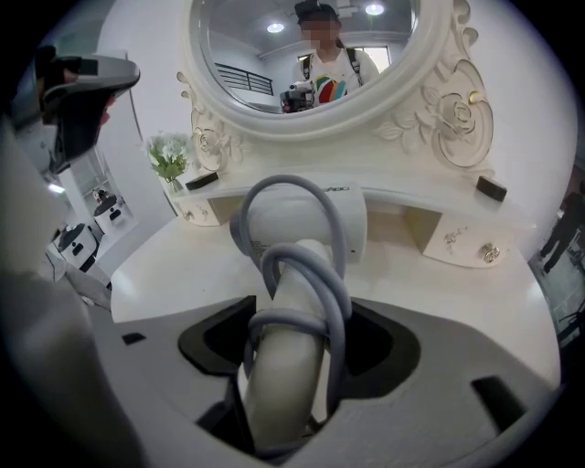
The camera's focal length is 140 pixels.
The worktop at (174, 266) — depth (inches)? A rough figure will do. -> approx. 9 in
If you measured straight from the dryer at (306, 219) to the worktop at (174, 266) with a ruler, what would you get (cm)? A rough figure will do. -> approx. 28 cm
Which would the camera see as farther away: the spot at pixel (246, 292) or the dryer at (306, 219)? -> the spot at pixel (246, 292)
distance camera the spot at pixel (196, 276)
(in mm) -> approx. 191 mm
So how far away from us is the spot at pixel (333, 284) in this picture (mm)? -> approx. 77 mm
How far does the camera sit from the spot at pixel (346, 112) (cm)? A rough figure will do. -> approx. 16 cm
